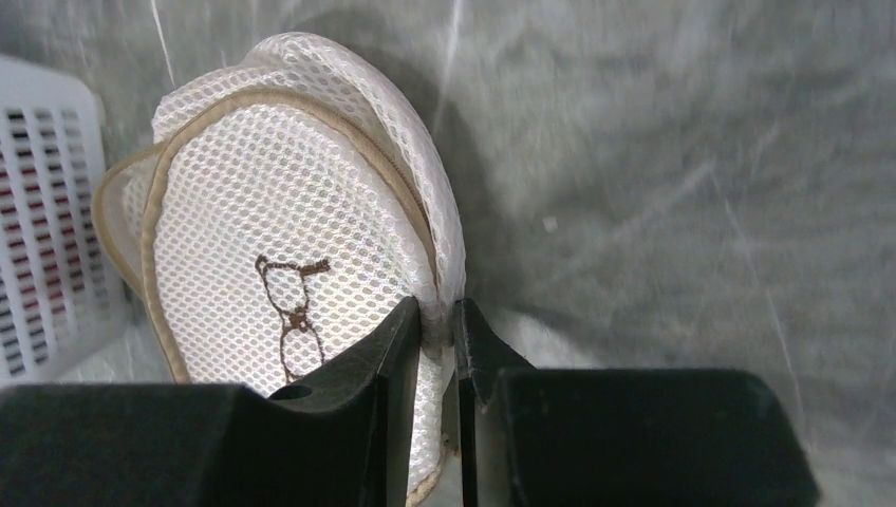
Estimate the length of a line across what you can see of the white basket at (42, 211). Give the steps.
Physical span ≈ 19.9 cm
Edge pixels: (65, 75), (65, 371)
Span in the image = 371 - 75 = 296 px
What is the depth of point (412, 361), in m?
0.12
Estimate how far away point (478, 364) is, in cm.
8.8
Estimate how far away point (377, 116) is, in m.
0.14
